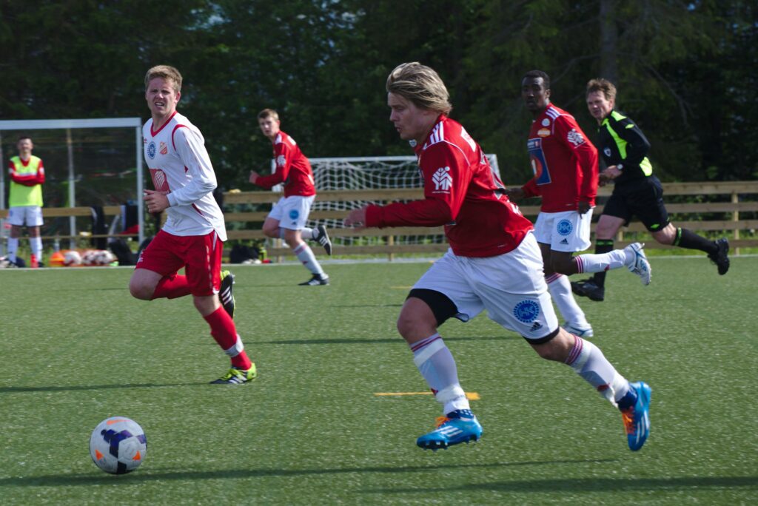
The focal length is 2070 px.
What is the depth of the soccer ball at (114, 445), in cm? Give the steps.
Edges: (118, 416), (118, 474)
Real size: about 24.1 cm
Apparent size = 474 - 416 = 58 px
Distance from the camera = focal length * real size / apparent size = 2070 * 24.1 / 58 = 860.1 cm
